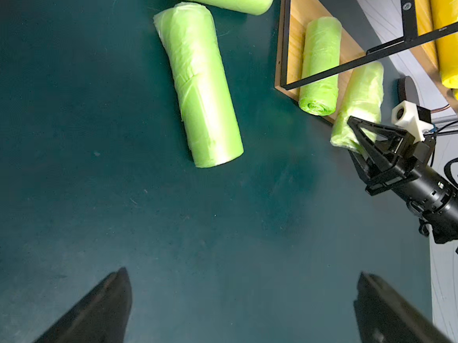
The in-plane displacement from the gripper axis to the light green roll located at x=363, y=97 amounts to 6.5 inches to the right and 1.1 inches down.
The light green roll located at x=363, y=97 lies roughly 13.2 inches from the fingertips.
